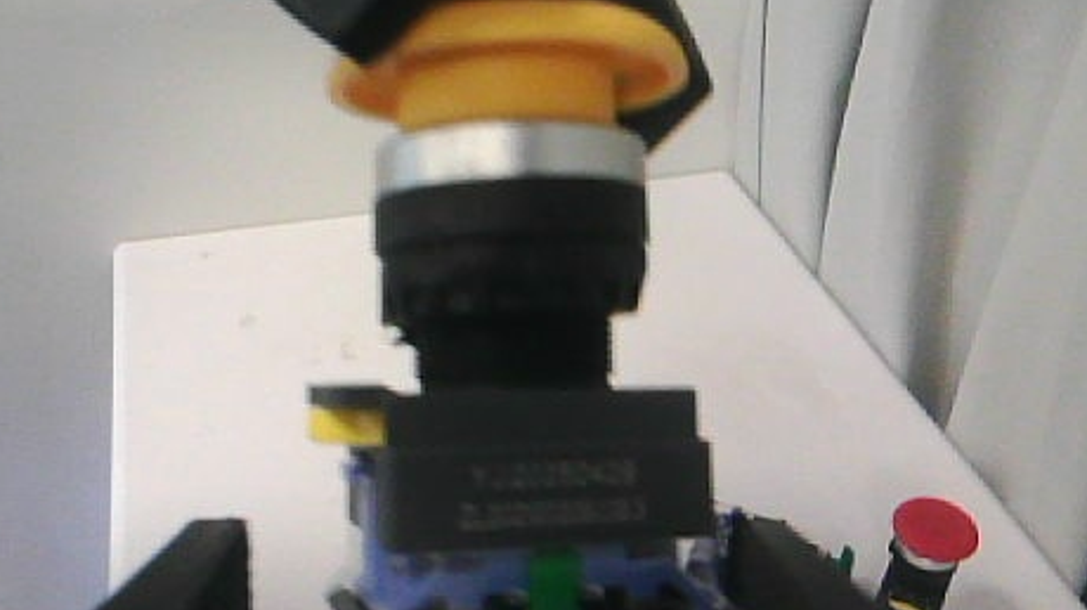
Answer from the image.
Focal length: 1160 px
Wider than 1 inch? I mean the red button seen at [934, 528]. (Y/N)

Y

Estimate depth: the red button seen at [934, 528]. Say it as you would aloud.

twenty-two inches

